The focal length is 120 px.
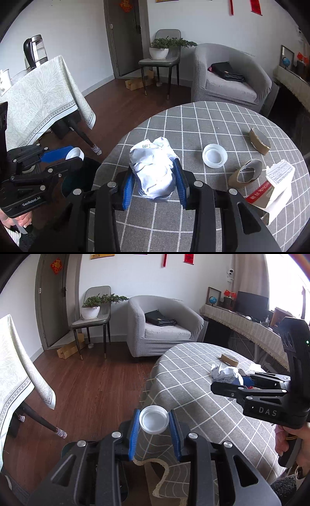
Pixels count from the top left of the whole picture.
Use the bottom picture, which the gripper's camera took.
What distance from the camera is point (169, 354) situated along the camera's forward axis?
303 millimetres

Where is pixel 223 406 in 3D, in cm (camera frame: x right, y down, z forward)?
(12.3, 4.3, 18.3)

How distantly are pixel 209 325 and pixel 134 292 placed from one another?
107.0 cm

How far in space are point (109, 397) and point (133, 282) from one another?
136.0 centimetres

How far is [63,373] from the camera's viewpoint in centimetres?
96.1

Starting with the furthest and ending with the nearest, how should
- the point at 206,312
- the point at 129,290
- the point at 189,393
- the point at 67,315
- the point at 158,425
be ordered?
the point at 67,315 > the point at 206,312 > the point at 129,290 > the point at 189,393 > the point at 158,425

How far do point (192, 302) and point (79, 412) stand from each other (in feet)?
5.939

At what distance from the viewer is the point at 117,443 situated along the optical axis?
0.072 metres

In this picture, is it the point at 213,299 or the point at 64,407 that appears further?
the point at 213,299

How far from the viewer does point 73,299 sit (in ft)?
5.316

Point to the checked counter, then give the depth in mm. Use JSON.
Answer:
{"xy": [193, 374], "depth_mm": 247}

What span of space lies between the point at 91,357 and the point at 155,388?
127.2cm

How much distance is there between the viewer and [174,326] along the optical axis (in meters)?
1.159

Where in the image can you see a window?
[286,281]

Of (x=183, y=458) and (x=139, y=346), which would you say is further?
(x=139, y=346)

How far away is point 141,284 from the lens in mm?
1099

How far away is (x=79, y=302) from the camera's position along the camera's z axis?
1.072 meters

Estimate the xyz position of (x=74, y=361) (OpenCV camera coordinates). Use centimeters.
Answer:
(-93.0, -24.6, 114.5)

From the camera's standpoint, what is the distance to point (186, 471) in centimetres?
15.4
